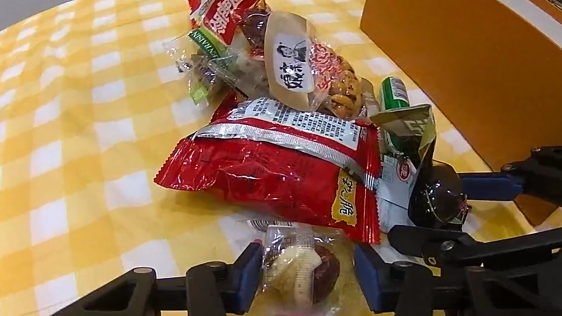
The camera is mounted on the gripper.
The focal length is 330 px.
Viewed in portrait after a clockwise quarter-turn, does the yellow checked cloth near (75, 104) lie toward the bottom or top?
top
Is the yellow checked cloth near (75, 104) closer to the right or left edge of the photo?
left
